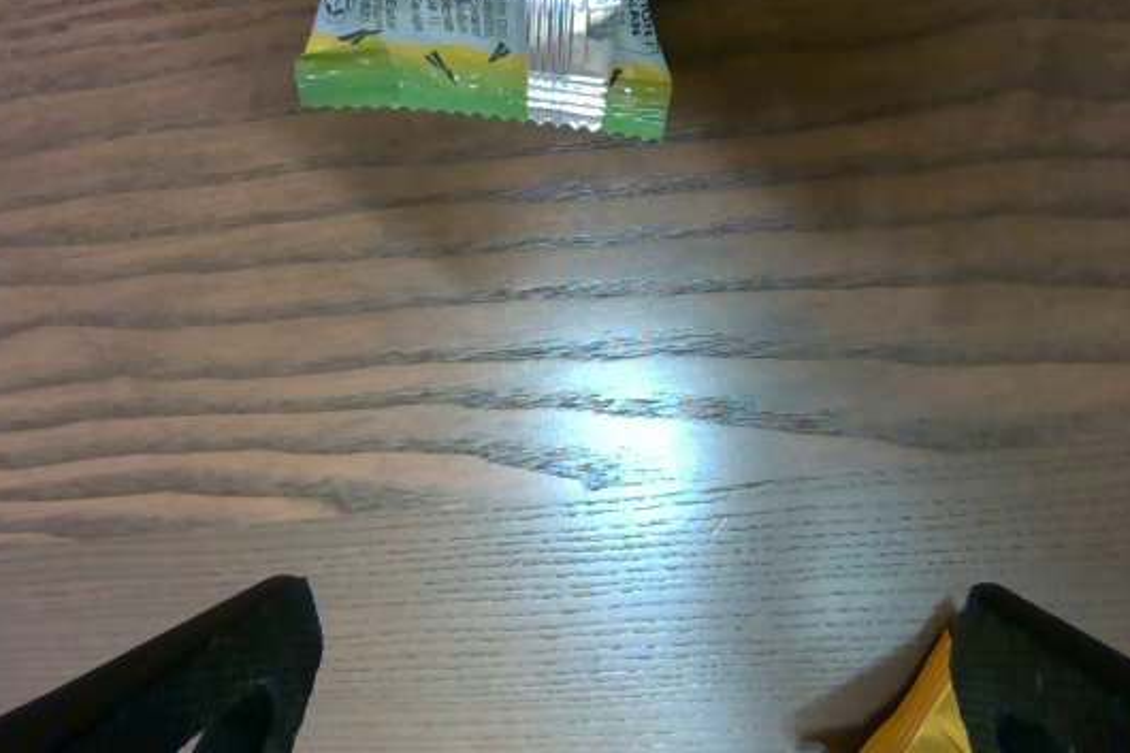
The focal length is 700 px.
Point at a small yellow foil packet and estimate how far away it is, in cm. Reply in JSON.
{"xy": [523, 52], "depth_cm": 10.3}
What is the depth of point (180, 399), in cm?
15.5
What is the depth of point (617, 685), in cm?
18.0
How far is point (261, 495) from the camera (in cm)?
16.5
